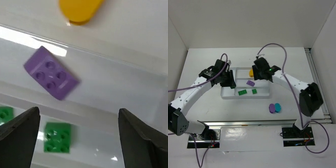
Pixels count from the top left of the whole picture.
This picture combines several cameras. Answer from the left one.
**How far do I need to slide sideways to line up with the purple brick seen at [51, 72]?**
Left: 0.032m.

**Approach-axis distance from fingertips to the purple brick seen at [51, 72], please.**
0.069m.

